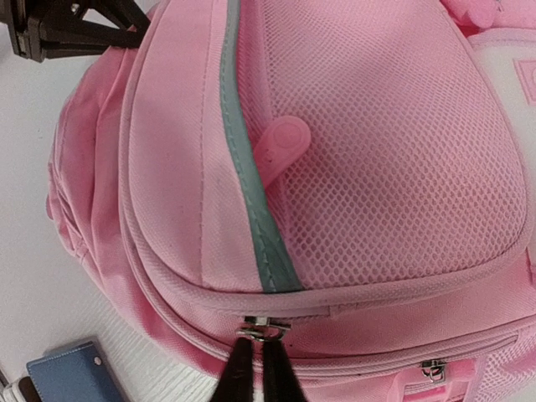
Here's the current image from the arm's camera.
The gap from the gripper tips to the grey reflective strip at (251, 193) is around 5 centimeters.
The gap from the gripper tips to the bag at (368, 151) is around 8 centimeters.
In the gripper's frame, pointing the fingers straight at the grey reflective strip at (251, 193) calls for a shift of 1 centimeter to the left and 5 centimeters up.
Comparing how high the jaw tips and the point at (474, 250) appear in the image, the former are lower.
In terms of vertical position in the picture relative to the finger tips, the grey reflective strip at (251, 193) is further up.
